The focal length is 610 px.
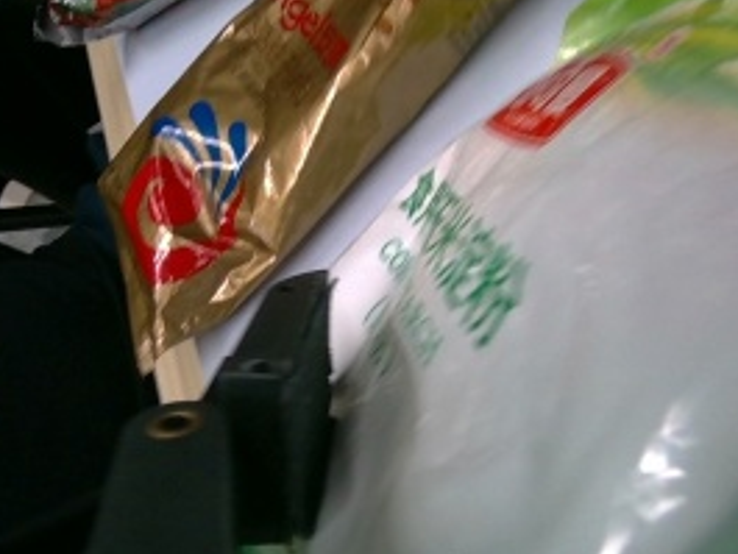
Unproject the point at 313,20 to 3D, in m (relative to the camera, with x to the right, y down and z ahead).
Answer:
(-0.017, -0.078, 0.184)

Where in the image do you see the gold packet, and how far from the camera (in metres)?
(318, 109), 0.168 metres

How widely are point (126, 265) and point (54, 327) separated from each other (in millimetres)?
130

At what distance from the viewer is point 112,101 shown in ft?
1.05

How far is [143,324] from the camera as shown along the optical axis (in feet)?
0.62

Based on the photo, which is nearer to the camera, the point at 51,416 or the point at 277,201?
the point at 277,201

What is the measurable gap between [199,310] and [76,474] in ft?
0.42

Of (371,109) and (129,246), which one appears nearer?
(371,109)

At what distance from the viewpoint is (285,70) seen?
0.19 m

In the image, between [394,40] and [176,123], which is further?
[176,123]

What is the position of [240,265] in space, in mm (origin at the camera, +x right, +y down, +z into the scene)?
(-38, -3, 182)

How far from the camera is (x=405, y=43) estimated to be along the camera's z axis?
0.16 metres

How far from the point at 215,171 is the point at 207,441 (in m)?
0.13

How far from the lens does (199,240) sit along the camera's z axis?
0.18m

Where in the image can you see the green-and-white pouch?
(664, 360)

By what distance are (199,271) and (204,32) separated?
13.6 centimetres

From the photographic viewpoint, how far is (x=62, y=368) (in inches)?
11.26

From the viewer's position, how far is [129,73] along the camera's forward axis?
28.8 centimetres

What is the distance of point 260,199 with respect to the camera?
0.18m
